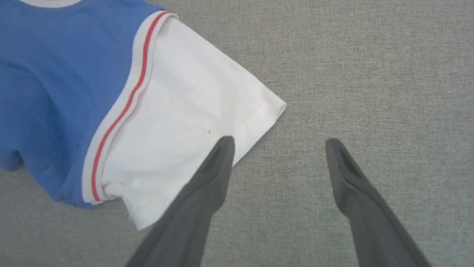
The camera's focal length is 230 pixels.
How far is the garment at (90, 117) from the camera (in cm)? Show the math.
Physical size: about 16.0 cm
Opposite edges: (46, 190), (159, 7)
Size in the image = sqrt((159 - 46)^2 + (190 - 7)^2) = 215 px
Depth = focal length * physical size / size in the image = 230 * 16.0 / 215 = 17.1 cm
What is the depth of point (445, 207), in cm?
13.2
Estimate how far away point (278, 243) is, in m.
0.144
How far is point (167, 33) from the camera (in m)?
0.179
